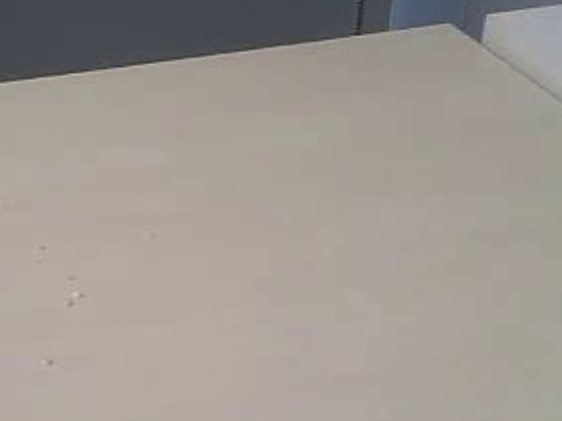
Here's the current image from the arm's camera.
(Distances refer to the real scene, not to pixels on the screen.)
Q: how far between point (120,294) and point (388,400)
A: 12.9 centimeters
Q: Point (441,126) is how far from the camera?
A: 57.6 centimeters
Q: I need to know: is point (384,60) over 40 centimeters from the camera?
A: yes
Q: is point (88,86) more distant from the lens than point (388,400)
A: yes
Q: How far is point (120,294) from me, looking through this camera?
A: 43.4 centimeters
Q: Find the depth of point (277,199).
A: 50.7 centimeters
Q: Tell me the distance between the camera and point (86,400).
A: 37.6 centimeters
